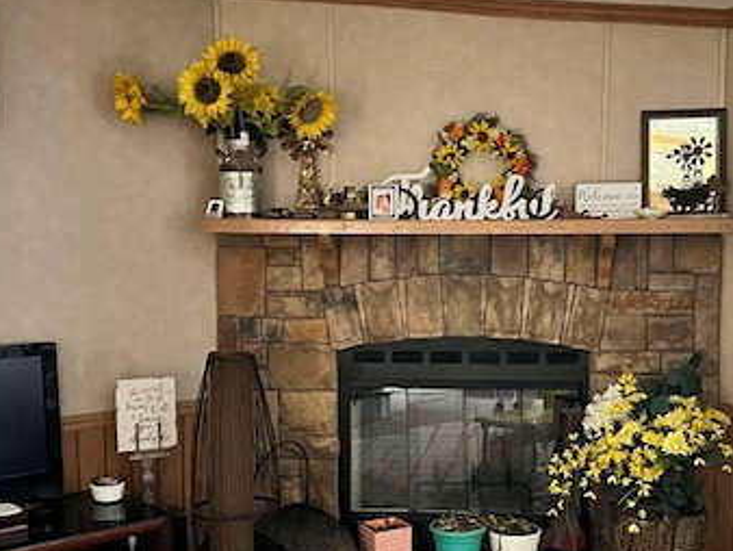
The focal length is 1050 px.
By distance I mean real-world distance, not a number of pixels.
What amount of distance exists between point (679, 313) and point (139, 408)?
2.04 m

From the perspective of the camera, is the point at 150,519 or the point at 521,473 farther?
the point at 521,473

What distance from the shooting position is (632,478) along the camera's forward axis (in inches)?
144

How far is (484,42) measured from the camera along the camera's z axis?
404 centimetres

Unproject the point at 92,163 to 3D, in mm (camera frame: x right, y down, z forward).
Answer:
(-947, -385, 3789)

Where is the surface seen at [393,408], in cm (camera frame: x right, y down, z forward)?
(11, 54, 422)

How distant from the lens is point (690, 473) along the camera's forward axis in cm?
373

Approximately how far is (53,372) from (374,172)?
137cm

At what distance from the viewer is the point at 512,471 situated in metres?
4.22

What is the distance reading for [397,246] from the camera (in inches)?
161

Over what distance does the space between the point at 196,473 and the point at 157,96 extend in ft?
4.40

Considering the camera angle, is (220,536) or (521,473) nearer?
(220,536)

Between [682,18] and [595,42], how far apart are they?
0.34 m

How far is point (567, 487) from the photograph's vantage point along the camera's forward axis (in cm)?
379

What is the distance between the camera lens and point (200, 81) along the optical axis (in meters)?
3.78

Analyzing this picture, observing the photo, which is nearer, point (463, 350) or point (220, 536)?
point (220, 536)

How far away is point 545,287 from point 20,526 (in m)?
2.03

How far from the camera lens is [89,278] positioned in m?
3.79

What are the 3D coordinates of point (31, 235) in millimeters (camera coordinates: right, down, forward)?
(-1111, -131, 3644)

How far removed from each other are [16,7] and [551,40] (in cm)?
189

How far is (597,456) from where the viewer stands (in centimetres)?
368
